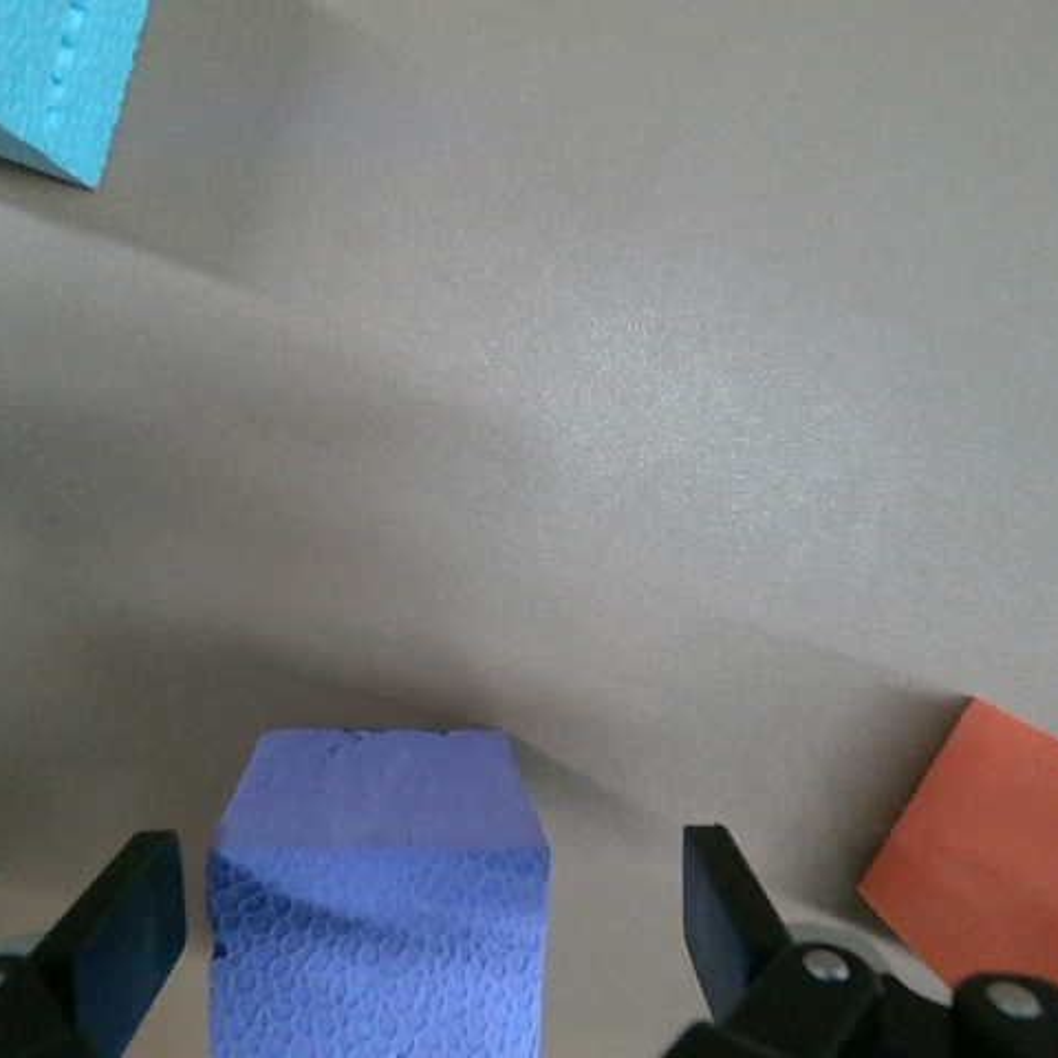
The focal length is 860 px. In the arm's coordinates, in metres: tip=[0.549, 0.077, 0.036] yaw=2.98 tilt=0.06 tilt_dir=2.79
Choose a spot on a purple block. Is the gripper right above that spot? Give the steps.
Purple block: pixel (378, 893)
Going straight down, the gripper lands at: (433, 843)
Gap right in the image ≈ -0.010 m
Gap up in the image ≈ -0.001 m
Image right, in the arm's axes = (cos(yaw), sin(yaw)) = (cos(2.98), sin(2.98)) = (-0.987, 0.161)
Image up, in the arm's axes = (-sin(yaw), cos(yaw)) = (-0.161, -0.987)
Move = gap right * image right + gap up * image up = -0.010 * (-0.987, 0.161) + (-0.001) * (-0.161, -0.987) = (0.010, -0.001) m
New position = tip + move = (0.549, 0.077) + (0.010, -0.001) = (0.559, 0.076) m
Distance to move = sqrt(0.010^2 + (-0.001)^2) = 0.010 m
Lined up (within 0.02 m)? 0.010 < 0.02, so yes
